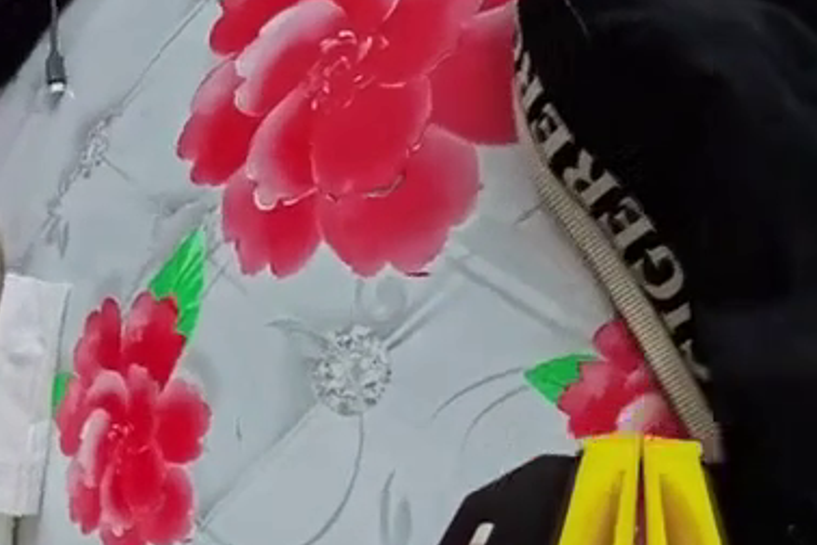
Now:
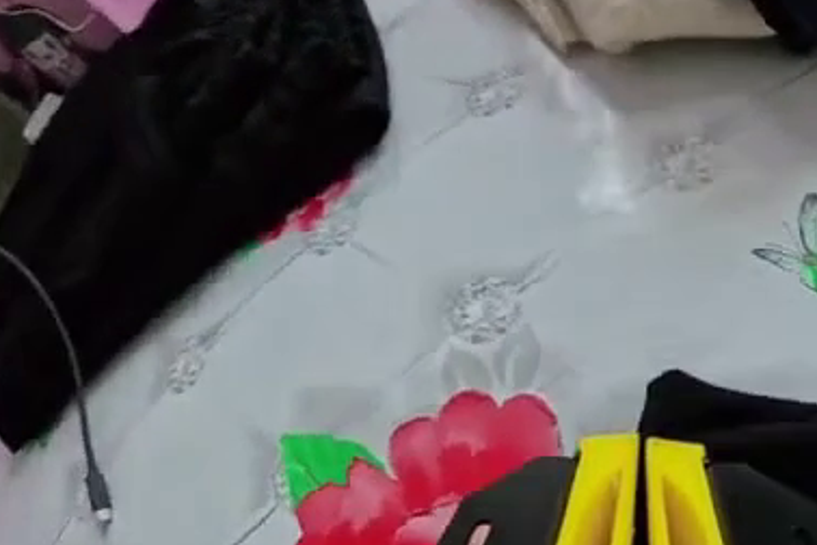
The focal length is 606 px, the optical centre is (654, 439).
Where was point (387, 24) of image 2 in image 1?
out of view
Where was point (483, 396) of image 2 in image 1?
out of view
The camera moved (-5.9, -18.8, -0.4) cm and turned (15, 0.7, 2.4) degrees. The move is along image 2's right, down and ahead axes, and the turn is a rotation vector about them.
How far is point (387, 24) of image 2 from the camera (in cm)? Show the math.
Same point in image 1: out of view, so can't triangulate
Depth by eye ≈ 33.3 cm
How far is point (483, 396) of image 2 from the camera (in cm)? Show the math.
Same point in image 1: out of view, so can't triangulate
Depth by eye ≈ 26.5 cm
